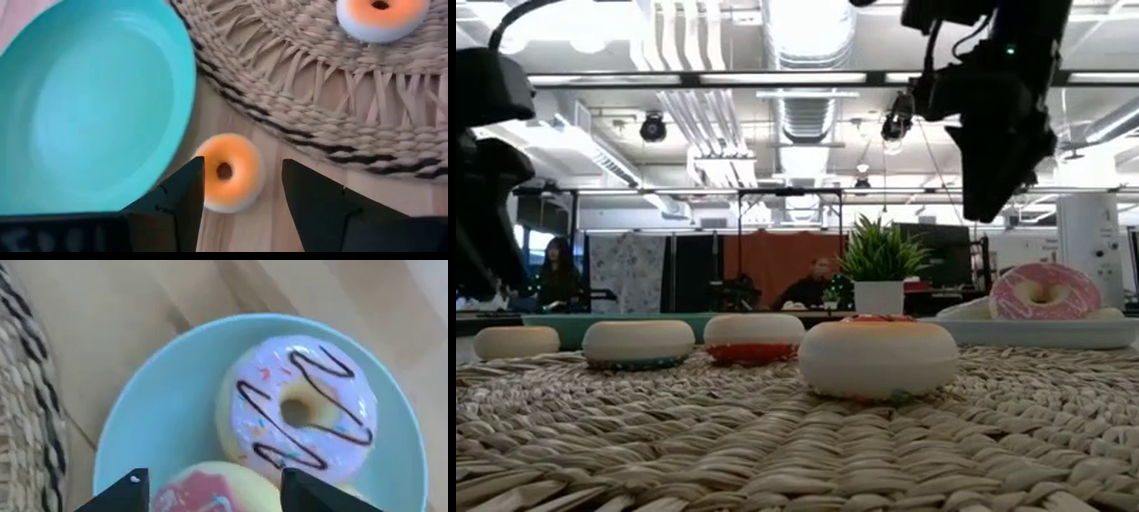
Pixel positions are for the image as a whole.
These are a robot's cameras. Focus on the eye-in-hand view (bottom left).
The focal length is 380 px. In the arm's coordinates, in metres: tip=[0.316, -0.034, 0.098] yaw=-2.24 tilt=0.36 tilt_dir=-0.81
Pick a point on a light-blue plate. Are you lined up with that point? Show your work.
Light-blue plate: at (155, 417)
Where the gripper would land: (203, 465)
Gap right in the image ≈ -0.023 m
Gap up in the image ≈ 0.023 m
Image right, in the arm's axes = (cos(yaw), sin(yaw)) = (cos(-2.24), sin(-2.24)) = (-0.620, -0.784)
Image up, in the arm's axes = (-sin(yaw), cos(yaw)) = (0.784, -0.620)
Move = gap right × image right + gap up × image up = -0.023 × (-0.620, -0.784) + 0.023 × (0.784, -0.620) = (0.032, 0.004) m
New position = tip + move = (0.316, -0.034) + (0.032, 0.004) = (0.348, -0.030) m
Distance to move = √(0.032² + 0.004²) = 0.032 m
Lined up (within 0.02 m)? 0.032 ≥ 0.02, so no
